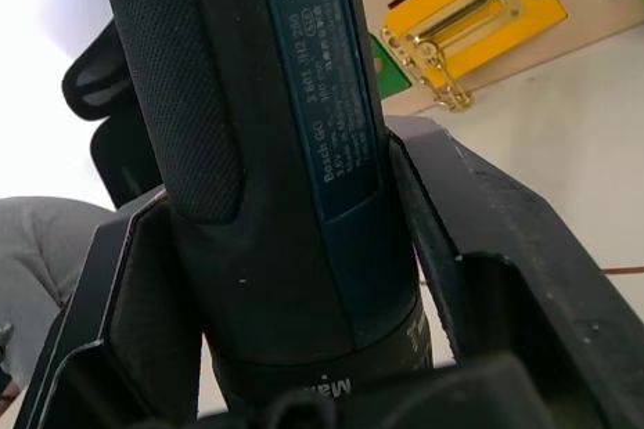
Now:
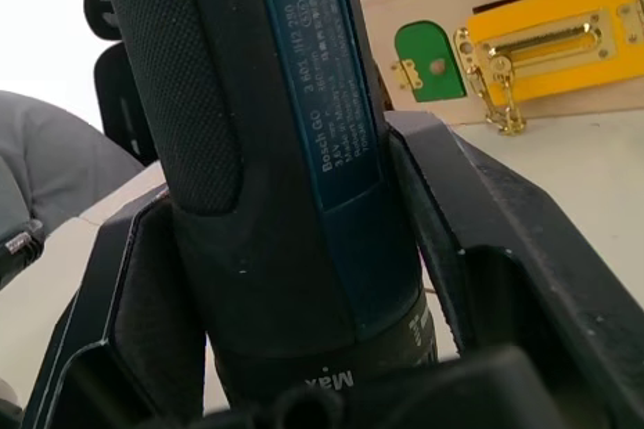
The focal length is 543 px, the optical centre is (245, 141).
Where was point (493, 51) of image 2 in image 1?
[417, 39]
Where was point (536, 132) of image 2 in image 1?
[482, 101]
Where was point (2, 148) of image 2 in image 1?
[17, 253]
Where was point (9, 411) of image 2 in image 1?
out of view
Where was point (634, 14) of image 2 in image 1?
out of view
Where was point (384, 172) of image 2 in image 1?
on the gripper
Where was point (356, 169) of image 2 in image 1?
on the gripper
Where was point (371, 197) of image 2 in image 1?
on the gripper
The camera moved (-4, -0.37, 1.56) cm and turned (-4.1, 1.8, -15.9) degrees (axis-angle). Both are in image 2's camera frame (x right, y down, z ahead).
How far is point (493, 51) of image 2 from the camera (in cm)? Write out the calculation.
In image 1: (417, 39)
Lens distortion: small
With the camera's turn undone = (417, 39) rotated by (4.1, -1.8, 15.9) degrees = (427, 49)
Parallax in x = 427 - 493 = -66 px
Pixels from centre = 427 - 245 = 182 px
Depth = (focal length · move right - pixels from centre · move ahead) / parallax = (543 · (-4) - 182 · 1.56) / (-66) = (-2172 - 283.92) / (-66) = -2455.92 / (-66) = 37.2 cm
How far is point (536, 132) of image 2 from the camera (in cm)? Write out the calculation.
In image 1: (482, 101)
Lens distortion: small
With the camera's turn undone = (482, 101) rotated by (4.1, -1.8, 15.9) degrees = (470, 127)
Parallax in x = 470 - 536 = -66 px
Pixels from centre = 470 - 245 = 225 px
Depth = (focal length · move right - pixels from centre · move ahead) / parallax = (543 · (-4) - 225 · 1.56) / (-66) = (-2172 - 351) / (-66) = -2523 / (-66) = 38.2 cm
